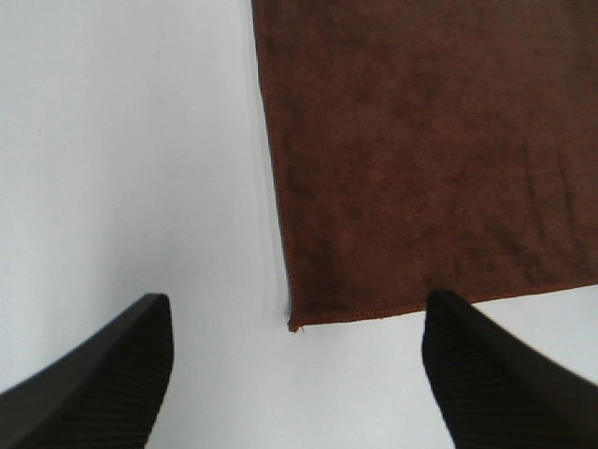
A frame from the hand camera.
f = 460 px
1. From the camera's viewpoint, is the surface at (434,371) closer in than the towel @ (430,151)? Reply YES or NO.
YES
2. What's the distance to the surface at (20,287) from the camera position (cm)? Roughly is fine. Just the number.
21
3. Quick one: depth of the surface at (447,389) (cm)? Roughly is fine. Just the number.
11
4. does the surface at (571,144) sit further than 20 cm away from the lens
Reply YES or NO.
YES
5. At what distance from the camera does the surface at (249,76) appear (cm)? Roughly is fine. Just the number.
28
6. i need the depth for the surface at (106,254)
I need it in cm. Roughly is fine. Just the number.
23
